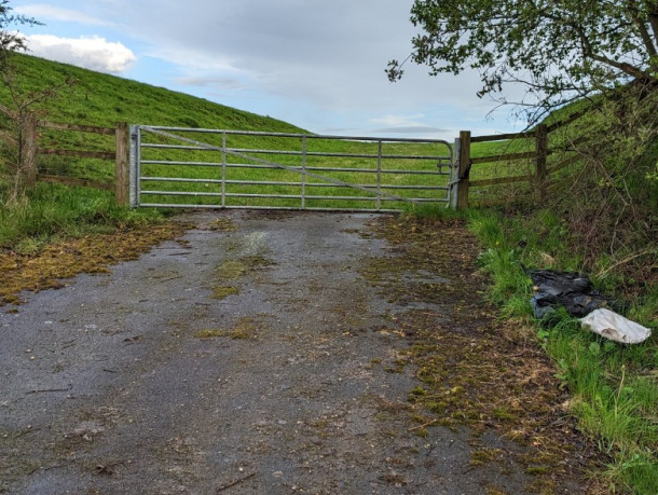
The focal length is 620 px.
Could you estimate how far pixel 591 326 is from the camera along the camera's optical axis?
548 cm

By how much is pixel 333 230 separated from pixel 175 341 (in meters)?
6.12

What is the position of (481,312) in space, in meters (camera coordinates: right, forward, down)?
(1.64, 6.66, 0.69)

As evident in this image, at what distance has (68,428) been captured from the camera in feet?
13.6

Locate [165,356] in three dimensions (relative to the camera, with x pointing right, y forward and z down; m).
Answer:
(-1.36, 5.32, 0.91)

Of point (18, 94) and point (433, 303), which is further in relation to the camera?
point (18, 94)

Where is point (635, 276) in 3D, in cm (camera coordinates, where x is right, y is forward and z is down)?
(345, 689, 33)

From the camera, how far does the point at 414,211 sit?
509 inches

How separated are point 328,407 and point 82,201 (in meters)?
8.60

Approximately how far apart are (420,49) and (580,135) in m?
3.50

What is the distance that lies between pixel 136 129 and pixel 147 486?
397 inches

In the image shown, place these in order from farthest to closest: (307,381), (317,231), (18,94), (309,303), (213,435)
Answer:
(18,94)
(317,231)
(309,303)
(307,381)
(213,435)

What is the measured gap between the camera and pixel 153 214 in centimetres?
1200

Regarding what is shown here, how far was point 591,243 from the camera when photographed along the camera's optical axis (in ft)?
25.0

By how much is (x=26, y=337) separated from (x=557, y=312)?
4906 mm

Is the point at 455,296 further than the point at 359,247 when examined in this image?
No

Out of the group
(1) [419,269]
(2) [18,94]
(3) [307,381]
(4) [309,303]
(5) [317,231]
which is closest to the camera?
(3) [307,381]

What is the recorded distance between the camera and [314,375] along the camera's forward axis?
4.93m

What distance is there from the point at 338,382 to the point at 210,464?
135cm

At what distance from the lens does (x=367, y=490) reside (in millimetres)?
3470

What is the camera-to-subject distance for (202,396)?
181 inches

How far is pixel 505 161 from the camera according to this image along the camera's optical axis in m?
12.8
